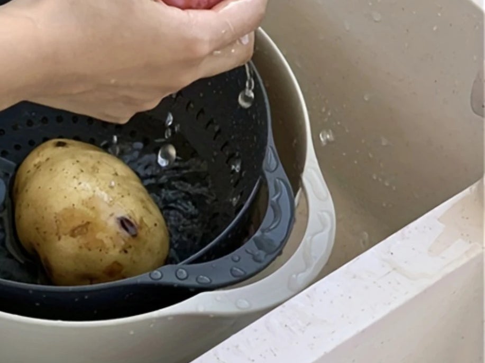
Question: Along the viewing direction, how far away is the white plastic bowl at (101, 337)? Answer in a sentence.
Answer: It's 80.0 centimetres away.

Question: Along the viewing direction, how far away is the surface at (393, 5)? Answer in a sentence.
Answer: It's 92.9 centimetres away.

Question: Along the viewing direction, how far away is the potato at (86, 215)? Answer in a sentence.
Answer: It's 87.2 centimetres away.

